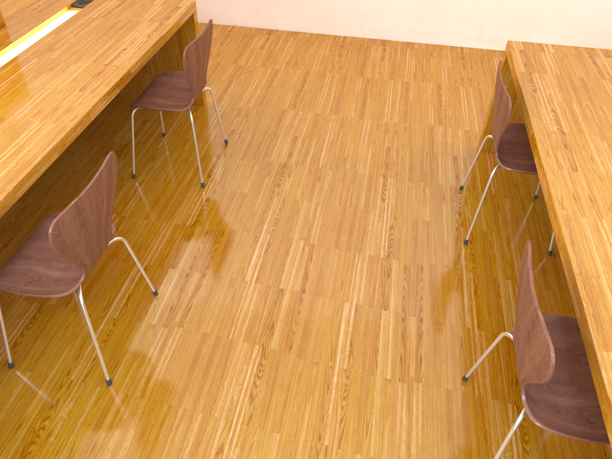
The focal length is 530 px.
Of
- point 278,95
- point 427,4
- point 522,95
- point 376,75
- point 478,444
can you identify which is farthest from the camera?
point 427,4

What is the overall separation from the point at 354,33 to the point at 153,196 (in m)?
2.33

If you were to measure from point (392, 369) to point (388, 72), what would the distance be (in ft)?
7.84

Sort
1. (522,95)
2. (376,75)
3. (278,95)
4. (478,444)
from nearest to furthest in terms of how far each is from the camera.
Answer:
(478,444), (522,95), (278,95), (376,75)

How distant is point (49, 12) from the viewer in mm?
2690

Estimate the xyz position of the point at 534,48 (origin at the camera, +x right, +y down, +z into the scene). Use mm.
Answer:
(1074, -852, 2496)

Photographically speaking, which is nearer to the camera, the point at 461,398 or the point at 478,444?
the point at 478,444

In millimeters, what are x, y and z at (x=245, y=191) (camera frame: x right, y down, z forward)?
(-295, -187, 2606)

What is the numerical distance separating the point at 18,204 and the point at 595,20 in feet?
12.7

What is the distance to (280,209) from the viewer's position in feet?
8.23

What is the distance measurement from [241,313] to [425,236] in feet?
2.99

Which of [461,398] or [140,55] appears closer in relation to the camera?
[461,398]

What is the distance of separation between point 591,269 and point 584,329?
0.65ft

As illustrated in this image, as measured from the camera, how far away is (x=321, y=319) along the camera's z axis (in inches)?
79.7

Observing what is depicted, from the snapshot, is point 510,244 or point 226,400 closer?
point 226,400

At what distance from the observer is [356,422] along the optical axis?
171 cm

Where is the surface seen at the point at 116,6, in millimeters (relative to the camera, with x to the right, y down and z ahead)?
(-992, -1164, 2770)

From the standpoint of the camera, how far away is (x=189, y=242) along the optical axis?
232 cm

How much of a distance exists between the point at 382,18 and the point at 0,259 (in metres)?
3.08

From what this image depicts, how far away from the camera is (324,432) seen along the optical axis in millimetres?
1684

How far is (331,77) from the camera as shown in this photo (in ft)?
11.7

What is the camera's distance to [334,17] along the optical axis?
4036 millimetres

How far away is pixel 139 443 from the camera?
1643 millimetres
